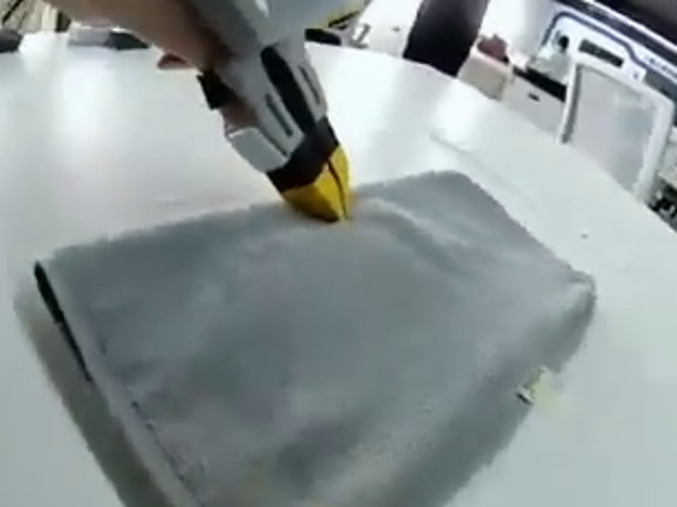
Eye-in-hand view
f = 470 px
The picture puts point (228, 214) at a depth of 24.1cm.
The z-distance from the camera to point (76, 168) is 27.2cm.
Comparing how far point (62, 109) and point (265, 490) are from the camera, the farther is point (62, 109).
Of the two, point (349, 148) and point (71, 40), the farther is point (71, 40).
The distance from the camera to point (135, 393) is 14.8cm.
The vector from point (62, 109) to point (228, 214) has a length of 23.5cm.
